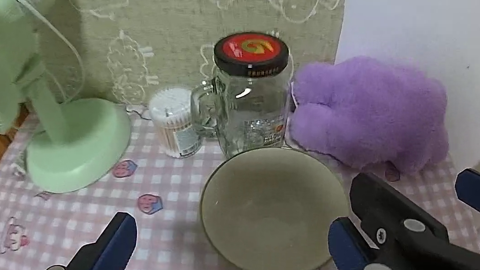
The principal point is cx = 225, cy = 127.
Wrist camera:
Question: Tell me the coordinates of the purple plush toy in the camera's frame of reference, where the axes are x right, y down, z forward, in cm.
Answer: 15.6, -3.6, 28.9

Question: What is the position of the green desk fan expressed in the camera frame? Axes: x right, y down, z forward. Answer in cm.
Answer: -18.5, -5.0, 16.3

